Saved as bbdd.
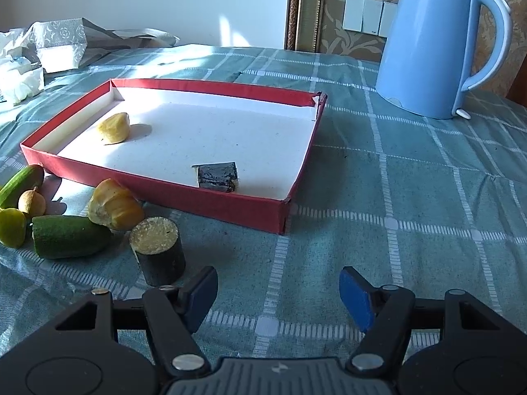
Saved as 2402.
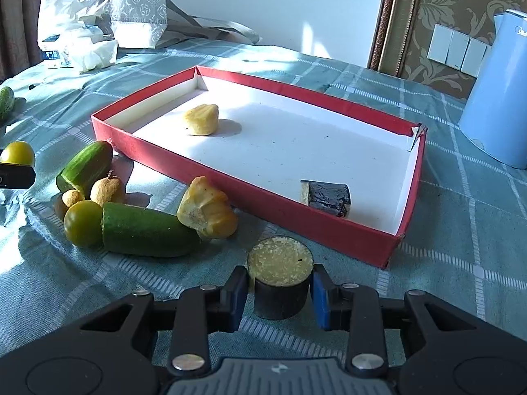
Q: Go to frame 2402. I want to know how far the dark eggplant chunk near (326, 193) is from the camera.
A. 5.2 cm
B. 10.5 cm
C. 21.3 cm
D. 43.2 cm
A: C.
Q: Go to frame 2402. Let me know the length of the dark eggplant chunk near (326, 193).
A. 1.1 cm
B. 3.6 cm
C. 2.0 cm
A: B.
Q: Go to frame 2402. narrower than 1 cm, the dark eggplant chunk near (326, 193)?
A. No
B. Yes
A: A.
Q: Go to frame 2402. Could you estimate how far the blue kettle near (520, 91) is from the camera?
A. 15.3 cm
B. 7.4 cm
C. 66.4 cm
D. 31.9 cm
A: D.
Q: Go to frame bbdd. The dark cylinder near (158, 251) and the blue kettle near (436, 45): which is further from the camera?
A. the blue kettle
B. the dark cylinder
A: A.
